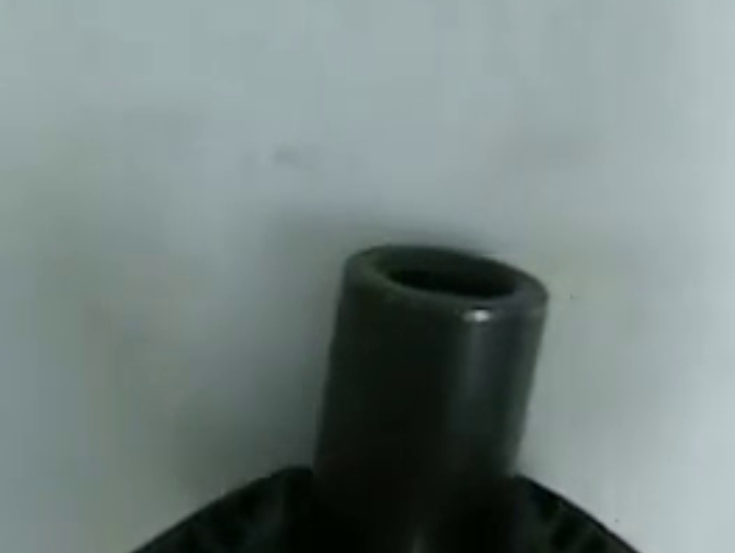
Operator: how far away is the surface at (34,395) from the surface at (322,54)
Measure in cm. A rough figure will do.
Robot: 4
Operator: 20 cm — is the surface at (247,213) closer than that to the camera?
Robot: Yes
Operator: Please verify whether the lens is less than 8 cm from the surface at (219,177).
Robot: No
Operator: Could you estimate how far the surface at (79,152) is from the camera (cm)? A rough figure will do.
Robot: 11
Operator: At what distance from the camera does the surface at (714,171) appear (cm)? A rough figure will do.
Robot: 11
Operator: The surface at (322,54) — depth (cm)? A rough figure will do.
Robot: 11
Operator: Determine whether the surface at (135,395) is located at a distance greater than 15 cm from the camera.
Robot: No
